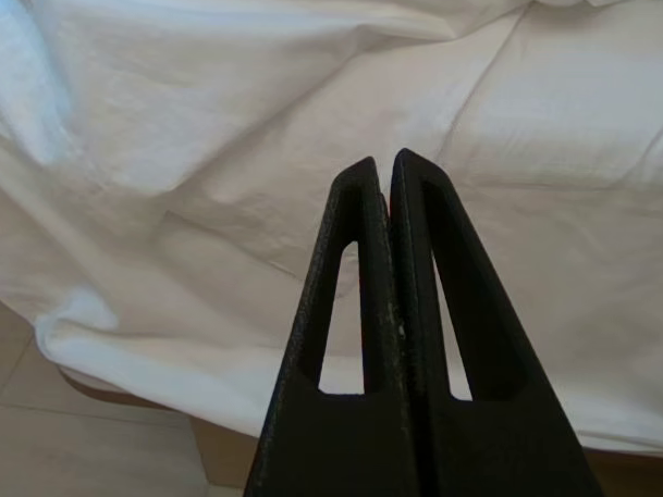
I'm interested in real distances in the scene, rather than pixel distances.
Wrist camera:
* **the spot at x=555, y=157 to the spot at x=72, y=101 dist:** 274 millimeters
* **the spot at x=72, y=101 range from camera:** 399 millimeters
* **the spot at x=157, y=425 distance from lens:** 880 millimeters
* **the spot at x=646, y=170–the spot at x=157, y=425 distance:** 675 millimeters
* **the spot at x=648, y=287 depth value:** 439 millimeters
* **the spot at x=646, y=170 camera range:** 392 millimeters
